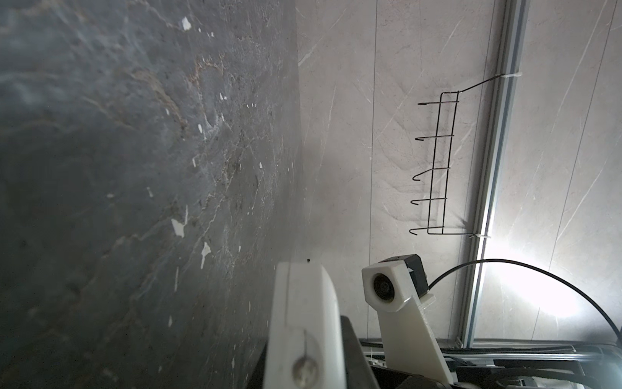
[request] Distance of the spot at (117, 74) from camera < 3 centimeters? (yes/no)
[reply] No
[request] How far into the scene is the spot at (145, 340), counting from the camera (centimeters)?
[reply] 7.9 centimeters
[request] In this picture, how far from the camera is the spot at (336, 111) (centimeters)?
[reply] 63.7 centimeters
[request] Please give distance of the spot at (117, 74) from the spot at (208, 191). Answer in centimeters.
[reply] 6.0 centimeters
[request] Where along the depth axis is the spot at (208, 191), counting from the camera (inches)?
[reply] 4.8 inches
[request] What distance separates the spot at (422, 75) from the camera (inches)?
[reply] 23.7 inches
